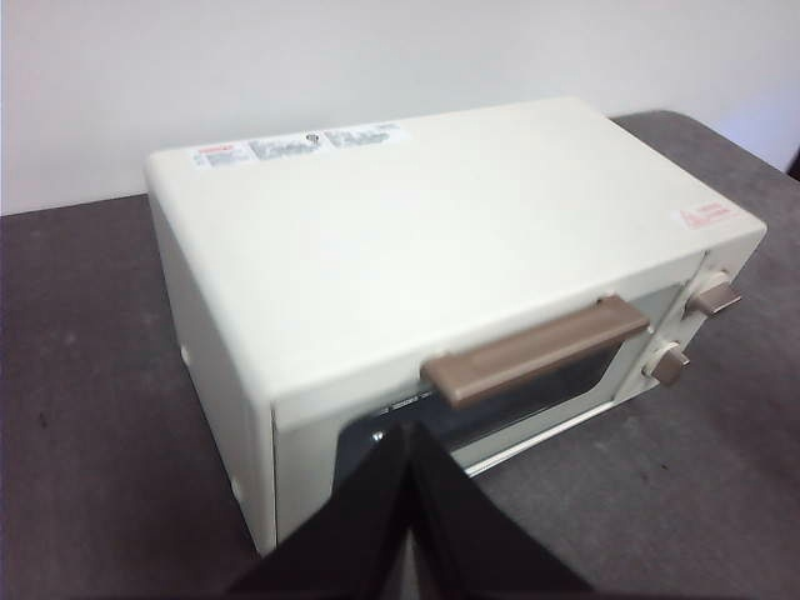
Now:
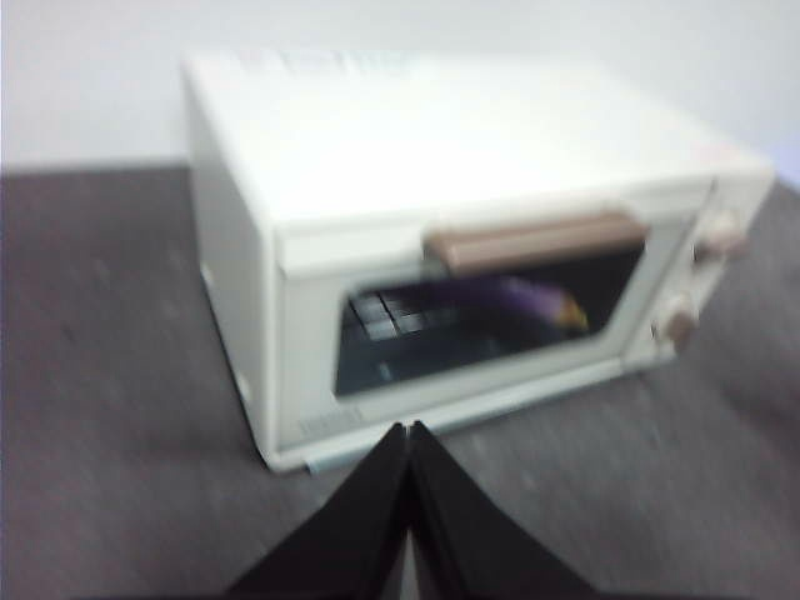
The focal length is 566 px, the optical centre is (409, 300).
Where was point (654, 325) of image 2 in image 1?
[644, 370]
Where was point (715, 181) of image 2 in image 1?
[707, 251]
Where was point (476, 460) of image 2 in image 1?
hidden
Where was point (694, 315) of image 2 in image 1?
[683, 356]
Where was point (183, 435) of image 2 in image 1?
[179, 532]
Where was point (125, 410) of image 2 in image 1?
[116, 509]
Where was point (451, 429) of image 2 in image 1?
hidden
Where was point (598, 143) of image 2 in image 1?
[589, 211]
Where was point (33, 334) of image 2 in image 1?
[6, 426]
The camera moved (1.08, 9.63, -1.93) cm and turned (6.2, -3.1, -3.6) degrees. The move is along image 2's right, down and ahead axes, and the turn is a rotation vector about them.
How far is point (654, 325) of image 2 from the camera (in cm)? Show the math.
In image 1: (644, 370)
Lens distortion: small
Without the rotation = (644, 370) rotated by (-6.2, 3.1, 3.6) degrees = (679, 452)
Parallax in y = 452 - 325 = 127 px
Pixels from centre = 452 - 300 = 152 px
Depth = (focal length × move down - pixels from centre × move ahead) / parallax = (566 × 9.63 - 152 × (-1.93)) / 127 = (5450.58 - (-293.36)) / 127 = 5743.94 / 127 = 45.2 cm
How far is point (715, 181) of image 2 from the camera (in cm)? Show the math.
In image 1: (707, 251)
Lens distortion: small
Without the rotation = (707, 251) rotated by (-6.2, 3.1, 3.6) degrees = (747, 332)
Parallax in y = 332 - 181 = 151 px
Pixels from centre = 332 - 300 = 32 px
Depth = (focal length × move down - pixels from centre × move ahead) / parallax = (566 × 9.63 - 32 × (-1.93)) / 151 = (5450.58 - (-61.76)) / 151 = 5512.34 / 151 = 36.5 cm
